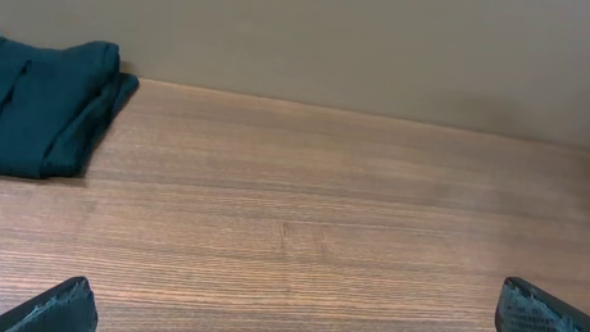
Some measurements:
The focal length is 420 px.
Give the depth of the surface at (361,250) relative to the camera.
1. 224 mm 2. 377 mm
2
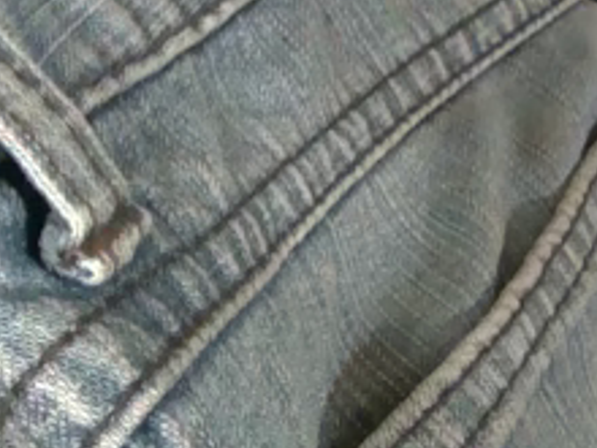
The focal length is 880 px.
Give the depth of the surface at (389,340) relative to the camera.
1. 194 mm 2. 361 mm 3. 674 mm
1
